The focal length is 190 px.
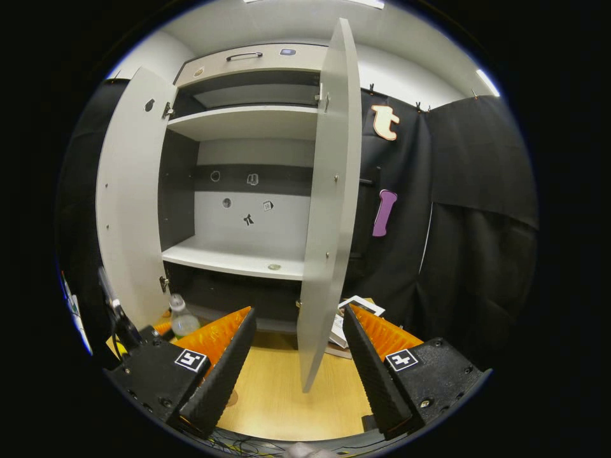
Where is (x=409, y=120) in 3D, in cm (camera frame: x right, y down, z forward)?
(72.6, -87.2, 92.7)

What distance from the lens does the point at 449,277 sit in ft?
2.830

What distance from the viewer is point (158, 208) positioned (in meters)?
0.461

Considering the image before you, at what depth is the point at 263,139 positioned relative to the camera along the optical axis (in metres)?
0.662

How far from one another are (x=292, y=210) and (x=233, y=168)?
305mm

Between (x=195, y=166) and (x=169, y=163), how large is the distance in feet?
0.595

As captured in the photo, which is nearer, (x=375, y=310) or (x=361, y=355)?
(x=361, y=355)

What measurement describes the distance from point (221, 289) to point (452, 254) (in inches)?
48.46

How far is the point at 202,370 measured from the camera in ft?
0.169

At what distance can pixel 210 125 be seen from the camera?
0.446 metres

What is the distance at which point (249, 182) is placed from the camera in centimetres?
70.2

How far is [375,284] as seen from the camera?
112.6cm

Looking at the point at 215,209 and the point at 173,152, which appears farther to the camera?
the point at 215,209

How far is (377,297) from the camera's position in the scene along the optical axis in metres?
1.146

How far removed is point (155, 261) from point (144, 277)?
0.075 m

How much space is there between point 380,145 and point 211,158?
2.910 ft

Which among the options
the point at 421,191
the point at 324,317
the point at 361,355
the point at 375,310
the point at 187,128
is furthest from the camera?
the point at 421,191

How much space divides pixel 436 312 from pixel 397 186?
938 millimetres

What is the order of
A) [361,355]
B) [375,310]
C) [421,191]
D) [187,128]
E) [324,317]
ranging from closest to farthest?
1. [361,355]
2. [324,317]
3. [187,128]
4. [375,310]
5. [421,191]

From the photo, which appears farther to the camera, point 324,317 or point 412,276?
point 412,276

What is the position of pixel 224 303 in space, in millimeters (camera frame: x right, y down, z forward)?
(-270, 282, 561)

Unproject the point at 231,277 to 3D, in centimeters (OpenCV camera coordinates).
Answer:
(-31.0, 22.8, 74.3)

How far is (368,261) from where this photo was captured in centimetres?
108.7
